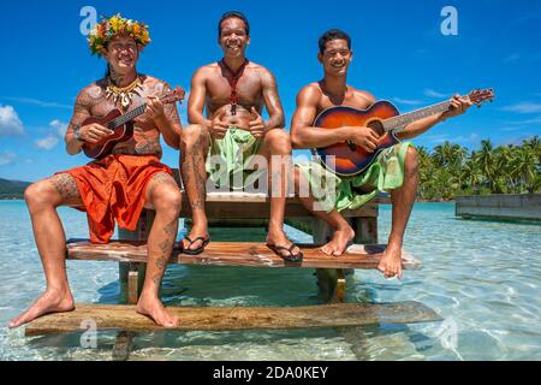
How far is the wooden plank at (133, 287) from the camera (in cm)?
305.3
